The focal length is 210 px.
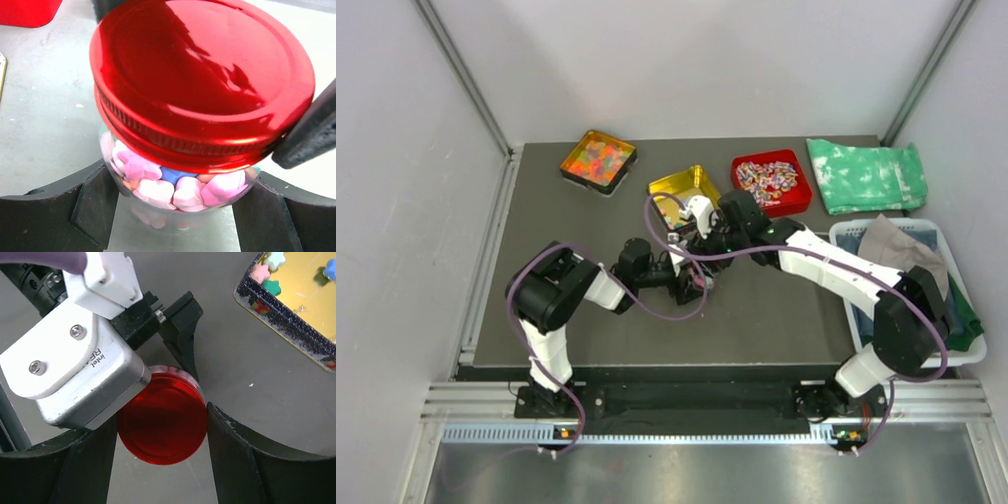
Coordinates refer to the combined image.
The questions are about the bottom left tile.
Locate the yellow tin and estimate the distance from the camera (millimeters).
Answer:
[299, 304], 255 millimeters

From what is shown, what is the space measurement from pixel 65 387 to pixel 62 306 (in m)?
0.032

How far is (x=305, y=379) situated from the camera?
262 millimetres

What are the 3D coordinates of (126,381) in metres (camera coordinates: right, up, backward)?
(-0.015, -0.001, -0.076)

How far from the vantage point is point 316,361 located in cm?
25.6

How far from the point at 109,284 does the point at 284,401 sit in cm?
26.9

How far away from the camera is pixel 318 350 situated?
0.760 ft

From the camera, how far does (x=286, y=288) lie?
255 mm

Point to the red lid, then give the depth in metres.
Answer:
[163,425], 0.139 metres

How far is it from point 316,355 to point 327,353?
0.84 inches

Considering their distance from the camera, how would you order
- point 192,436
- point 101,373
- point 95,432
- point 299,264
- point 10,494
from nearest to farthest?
point 10,494 → point 101,373 → point 95,432 → point 192,436 → point 299,264

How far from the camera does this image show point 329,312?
25.6cm

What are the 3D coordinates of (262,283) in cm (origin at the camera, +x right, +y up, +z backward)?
(11.2, 11.4, -24.1)

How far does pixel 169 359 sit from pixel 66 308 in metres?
0.193

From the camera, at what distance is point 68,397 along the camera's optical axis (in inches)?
2.79

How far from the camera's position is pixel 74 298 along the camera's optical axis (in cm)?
6.6

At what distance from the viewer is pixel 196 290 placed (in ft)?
0.861

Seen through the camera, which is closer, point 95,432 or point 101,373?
point 101,373

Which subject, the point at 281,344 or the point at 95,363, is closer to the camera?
the point at 95,363
